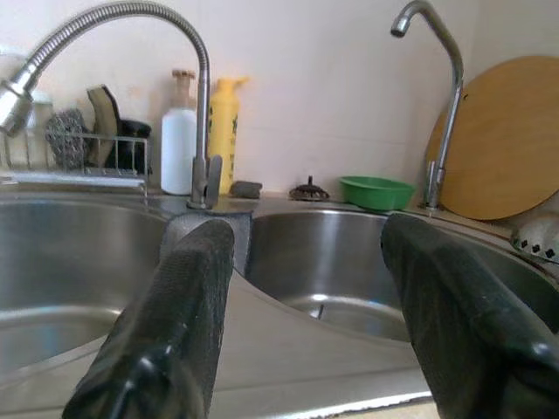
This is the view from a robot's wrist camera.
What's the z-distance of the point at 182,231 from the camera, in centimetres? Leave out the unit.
43.8

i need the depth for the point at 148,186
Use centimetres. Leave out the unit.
57.3

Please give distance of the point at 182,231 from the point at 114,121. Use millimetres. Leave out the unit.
200

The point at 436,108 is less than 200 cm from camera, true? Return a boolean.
true

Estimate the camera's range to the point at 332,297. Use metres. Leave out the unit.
0.629

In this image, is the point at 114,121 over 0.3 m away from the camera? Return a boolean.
true

